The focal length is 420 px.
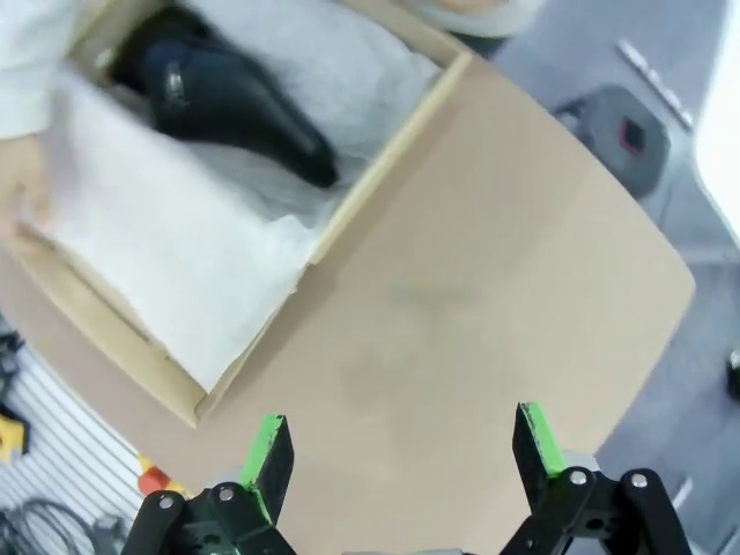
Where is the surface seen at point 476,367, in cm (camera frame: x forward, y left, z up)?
(42.5, -11.4, -8.4)

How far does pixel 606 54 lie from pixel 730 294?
1168mm

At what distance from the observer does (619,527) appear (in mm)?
78

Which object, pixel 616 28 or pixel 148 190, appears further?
pixel 616 28

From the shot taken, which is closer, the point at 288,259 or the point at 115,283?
the point at 288,259

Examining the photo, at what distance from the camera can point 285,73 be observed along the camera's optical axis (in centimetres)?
32.2

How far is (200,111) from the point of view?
0.321 m

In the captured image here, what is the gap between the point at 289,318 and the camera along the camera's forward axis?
1.356 ft

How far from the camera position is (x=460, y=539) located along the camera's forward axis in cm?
43.7

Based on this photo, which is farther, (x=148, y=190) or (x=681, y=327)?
(x=681, y=327)

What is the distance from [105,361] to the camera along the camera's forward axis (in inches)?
16.05

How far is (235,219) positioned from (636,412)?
1.668 meters

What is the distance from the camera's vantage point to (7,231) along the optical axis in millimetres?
345

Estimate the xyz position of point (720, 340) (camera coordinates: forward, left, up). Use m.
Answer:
(1.373, -1.561, -0.235)

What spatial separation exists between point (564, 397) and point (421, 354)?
180 millimetres

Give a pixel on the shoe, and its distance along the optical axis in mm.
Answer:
(221,100), 314 mm

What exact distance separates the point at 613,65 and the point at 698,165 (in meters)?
1.266

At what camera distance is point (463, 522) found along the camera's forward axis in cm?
43.5
